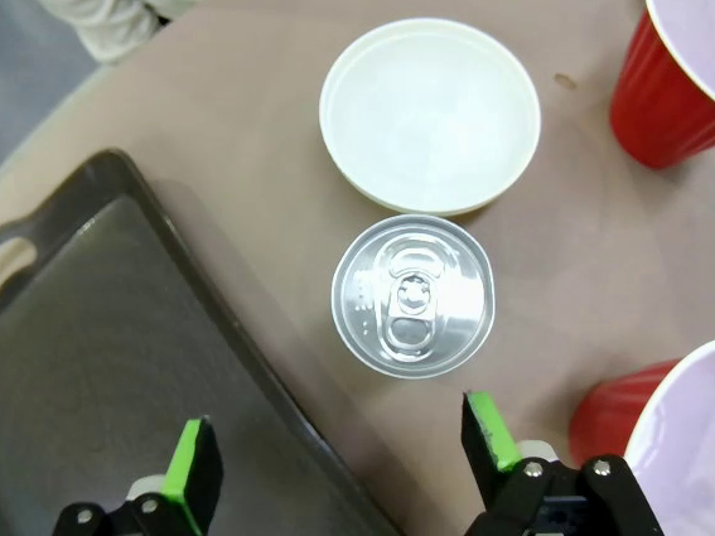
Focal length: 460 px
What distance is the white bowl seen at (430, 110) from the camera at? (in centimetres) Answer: Maybe 21.6 centimetres.
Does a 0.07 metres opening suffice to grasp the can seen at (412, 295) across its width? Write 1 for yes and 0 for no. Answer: 1
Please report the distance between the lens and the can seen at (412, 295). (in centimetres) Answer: 13.3 centimetres.
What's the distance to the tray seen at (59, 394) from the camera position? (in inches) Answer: Somewhere near 10.3 inches.
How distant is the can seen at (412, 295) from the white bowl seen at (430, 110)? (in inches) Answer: Approximately 4.7 inches.
